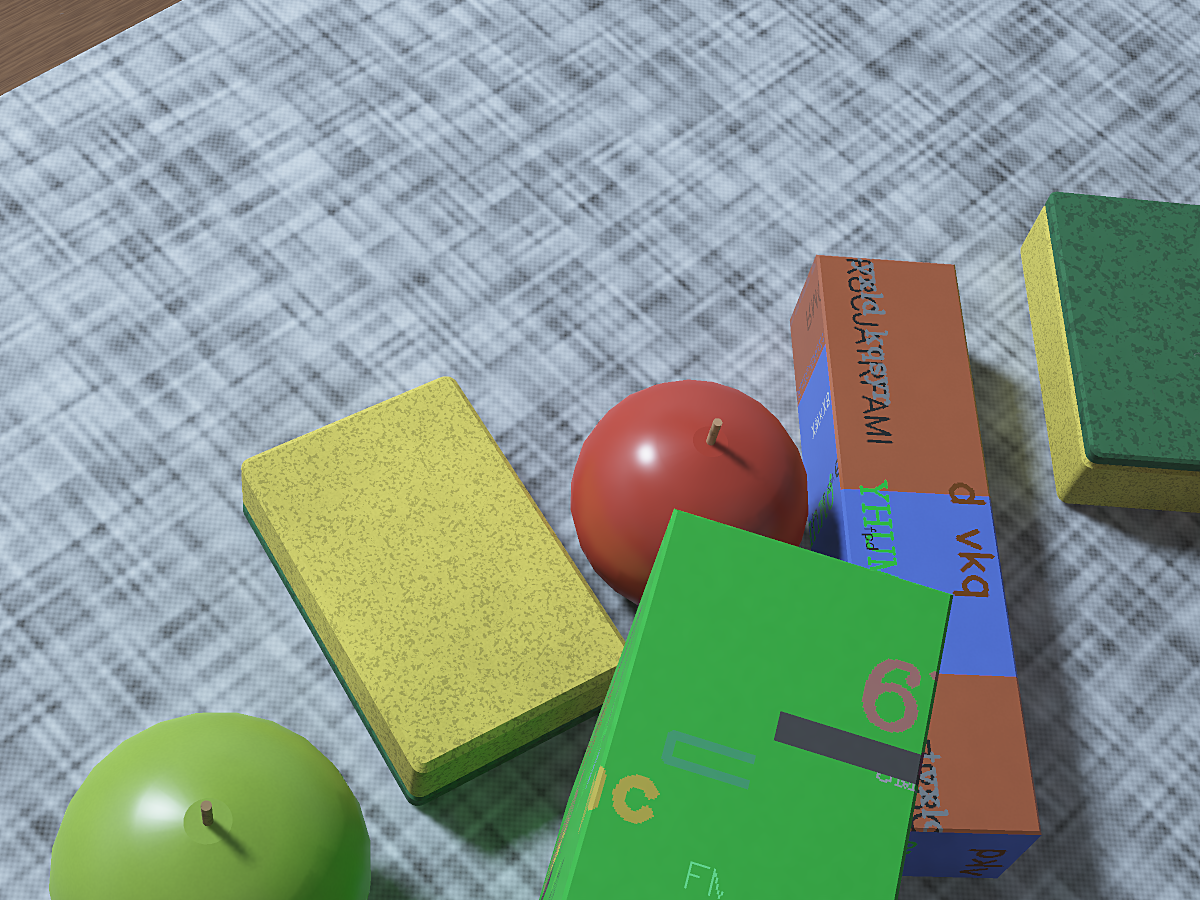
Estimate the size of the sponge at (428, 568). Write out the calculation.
Actual size ≈ 11.0 cm
Opposite edges: (343, 418), (531, 748)
Apparent size = √((531 − 343)² + (748 − 418)²) = 380 px
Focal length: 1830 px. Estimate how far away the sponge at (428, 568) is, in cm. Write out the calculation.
Depth = focal length × actual size / apparent size = 1830 × 11.0 / 380 = 53.0 cm
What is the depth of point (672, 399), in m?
0.516
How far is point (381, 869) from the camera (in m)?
0.496
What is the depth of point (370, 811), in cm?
50.4
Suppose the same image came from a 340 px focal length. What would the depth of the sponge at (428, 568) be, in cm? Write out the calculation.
Depth = focal length × actual size / apparent size = 340 × 11.0 / 380 = 9.8 cm
